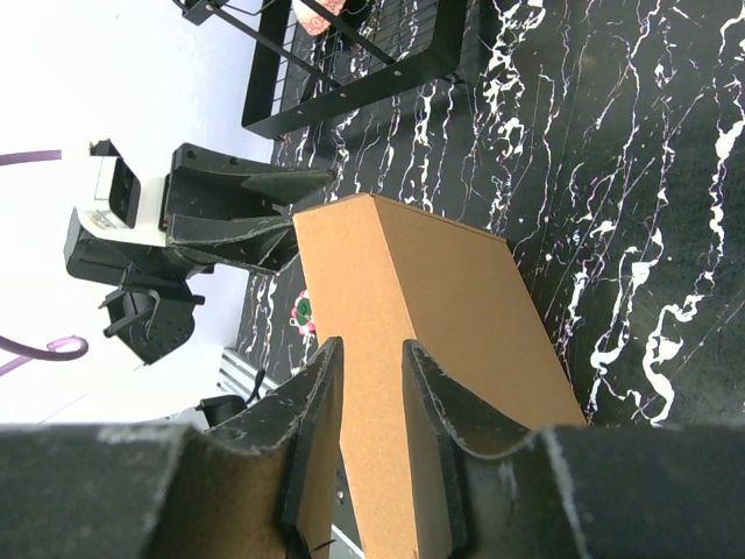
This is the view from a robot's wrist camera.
Question: Along the approach direction, how far is the box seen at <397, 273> past the fingertips? Report lengths in centimeters.
Answer: 11.5

Question: Relative to my gripper, is the box on the left or the right?
Answer: right

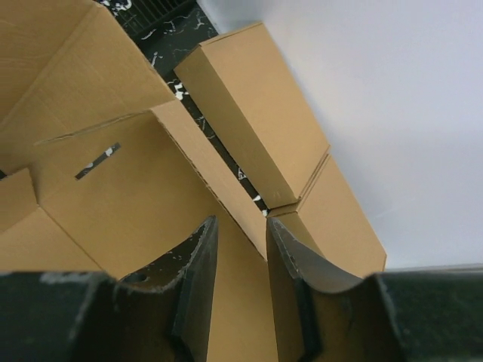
Question: Along the approach direction, how far is the paper box seen at <126, 177> past the fingertips? Report lengths in centimeters.
Answer: 6.6

Question: Relative to my gripper, is the paper box seen at <126, 177> on the left or the right?
Answer: left

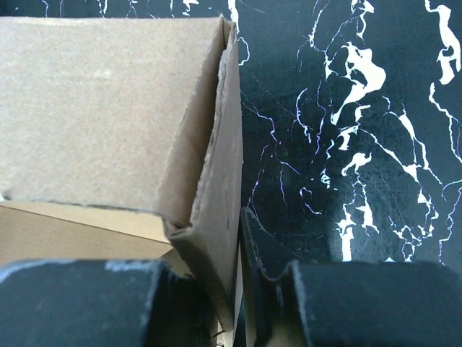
Question: Relative to my gripper, is the box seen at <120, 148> on the left or the right?
Answer: left

